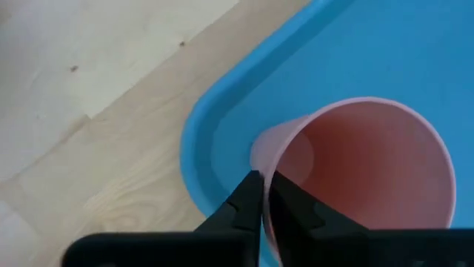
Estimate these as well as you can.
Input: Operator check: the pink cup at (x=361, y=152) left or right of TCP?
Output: right
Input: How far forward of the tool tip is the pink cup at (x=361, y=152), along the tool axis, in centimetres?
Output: 3.2
